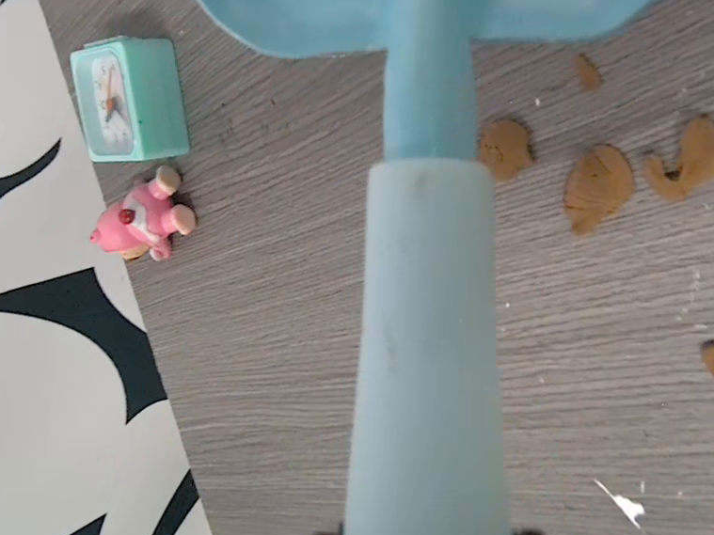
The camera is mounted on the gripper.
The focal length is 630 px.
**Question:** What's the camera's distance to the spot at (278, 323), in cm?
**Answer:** Its depth is about 33.8 cm.

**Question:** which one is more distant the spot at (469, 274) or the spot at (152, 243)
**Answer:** It's the spot at (152, 243).

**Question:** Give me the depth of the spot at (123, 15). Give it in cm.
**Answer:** It's roughly 36.1 cm from the lens.

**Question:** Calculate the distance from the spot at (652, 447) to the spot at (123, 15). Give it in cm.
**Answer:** Roughly 33.6 cm in a straight line.

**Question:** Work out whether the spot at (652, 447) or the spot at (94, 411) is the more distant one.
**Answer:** Probably the spot at (94, 411).

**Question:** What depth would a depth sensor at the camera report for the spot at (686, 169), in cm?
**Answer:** The depth is 18.3 cm.

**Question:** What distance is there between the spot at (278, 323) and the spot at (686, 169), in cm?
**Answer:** Just about 21.6 cm.

